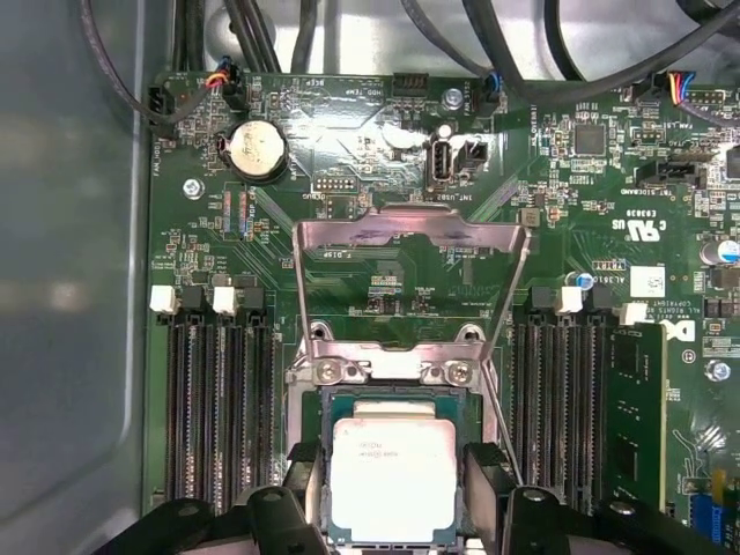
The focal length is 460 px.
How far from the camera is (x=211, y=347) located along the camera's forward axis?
165 millimetres

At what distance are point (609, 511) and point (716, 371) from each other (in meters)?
0.106

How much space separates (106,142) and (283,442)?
4.64 inches

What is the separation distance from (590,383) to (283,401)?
0.367ft

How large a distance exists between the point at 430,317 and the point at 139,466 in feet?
0.393

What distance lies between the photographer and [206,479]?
0.542ft

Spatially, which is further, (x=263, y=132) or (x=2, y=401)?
(x=263, y=132)

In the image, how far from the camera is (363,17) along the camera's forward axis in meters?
0.185

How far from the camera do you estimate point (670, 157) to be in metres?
0.171

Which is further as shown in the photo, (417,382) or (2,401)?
(417,382)

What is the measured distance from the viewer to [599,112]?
0.172 meters

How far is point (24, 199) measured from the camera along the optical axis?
0.362 ft

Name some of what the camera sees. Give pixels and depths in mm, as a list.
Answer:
- cpu (394, 479): 158 mm
- green module (636, 405): 147 mm

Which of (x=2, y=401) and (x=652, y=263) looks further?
(x=652, y=263)

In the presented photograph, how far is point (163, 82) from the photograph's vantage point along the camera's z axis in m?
0.169

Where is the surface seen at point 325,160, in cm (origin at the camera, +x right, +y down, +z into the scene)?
(-1.6, -4.6, 17.0)

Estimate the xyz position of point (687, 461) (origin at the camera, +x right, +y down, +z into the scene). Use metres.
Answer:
(0.119, 0.067, 0.170)

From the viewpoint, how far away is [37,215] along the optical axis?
0.115 m
